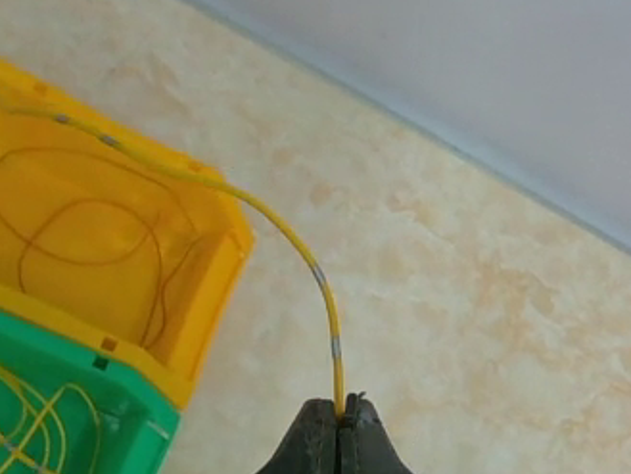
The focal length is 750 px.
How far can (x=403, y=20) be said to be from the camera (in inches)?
20.85

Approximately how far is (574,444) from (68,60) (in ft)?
1.500

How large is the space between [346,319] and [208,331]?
0.385ft

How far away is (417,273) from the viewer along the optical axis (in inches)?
21.91

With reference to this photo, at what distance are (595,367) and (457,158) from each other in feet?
0.669

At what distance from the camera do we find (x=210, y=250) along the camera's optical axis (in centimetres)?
45.3

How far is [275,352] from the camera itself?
491 millimetres

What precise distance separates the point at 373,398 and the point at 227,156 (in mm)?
194

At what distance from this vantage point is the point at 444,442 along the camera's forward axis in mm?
518

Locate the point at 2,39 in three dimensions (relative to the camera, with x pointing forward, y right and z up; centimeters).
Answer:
(48.9, -19.6, 12.3)

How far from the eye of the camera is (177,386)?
1.335ft

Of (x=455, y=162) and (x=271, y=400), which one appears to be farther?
(x=455, y=162)

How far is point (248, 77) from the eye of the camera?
554mm

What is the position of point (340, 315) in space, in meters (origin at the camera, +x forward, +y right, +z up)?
(0.519, 0.018, -0.055)

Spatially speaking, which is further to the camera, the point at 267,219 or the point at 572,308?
the point at 572,308

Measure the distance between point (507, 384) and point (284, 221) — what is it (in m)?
0.209

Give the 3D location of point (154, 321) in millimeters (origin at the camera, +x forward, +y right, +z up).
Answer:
(459, -98, -52)

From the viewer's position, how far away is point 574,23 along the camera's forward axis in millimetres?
490

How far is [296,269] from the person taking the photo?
1.698 feet

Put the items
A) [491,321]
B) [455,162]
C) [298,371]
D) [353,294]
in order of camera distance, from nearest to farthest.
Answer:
[298,371] < [353,294] < [491,321] < [455,162]

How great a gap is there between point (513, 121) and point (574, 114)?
1.87 inches

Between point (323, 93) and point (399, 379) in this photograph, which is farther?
point (323, 93)

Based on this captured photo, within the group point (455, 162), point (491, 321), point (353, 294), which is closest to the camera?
point (353, 294)
